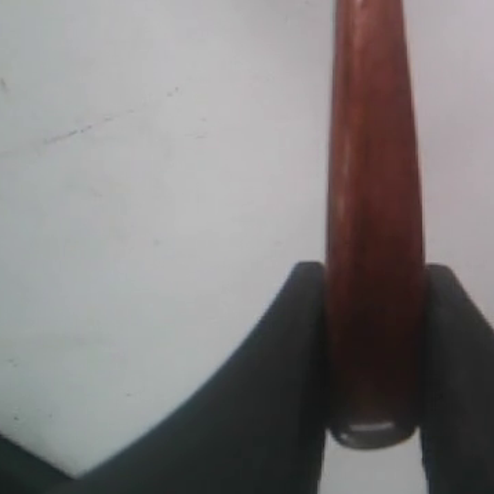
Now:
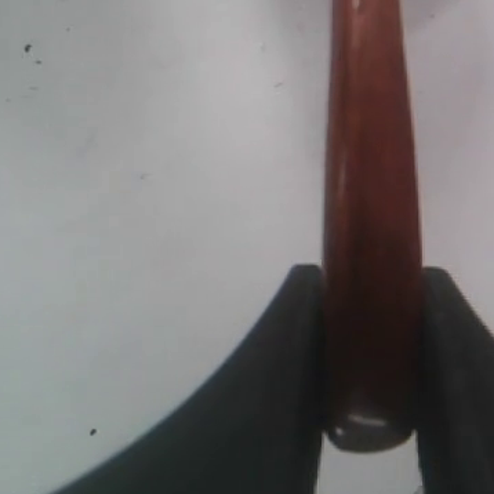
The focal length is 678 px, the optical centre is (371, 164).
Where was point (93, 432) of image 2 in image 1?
hidden
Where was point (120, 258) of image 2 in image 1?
hidden
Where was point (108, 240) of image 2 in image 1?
hidden
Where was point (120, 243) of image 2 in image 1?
hidden
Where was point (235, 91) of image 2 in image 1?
out of view
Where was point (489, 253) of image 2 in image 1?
out of view
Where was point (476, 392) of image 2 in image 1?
on the gripper
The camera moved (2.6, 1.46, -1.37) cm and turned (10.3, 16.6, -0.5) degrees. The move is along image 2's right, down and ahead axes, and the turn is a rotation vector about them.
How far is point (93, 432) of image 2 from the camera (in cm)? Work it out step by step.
In image 1: hidden, so can't triangulate
Estimated depth ≈ 29.0 cm
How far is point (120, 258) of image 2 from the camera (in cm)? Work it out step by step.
In image 1: hidden, so can't triangulate
Estimated depth ≈ 27.6 cm
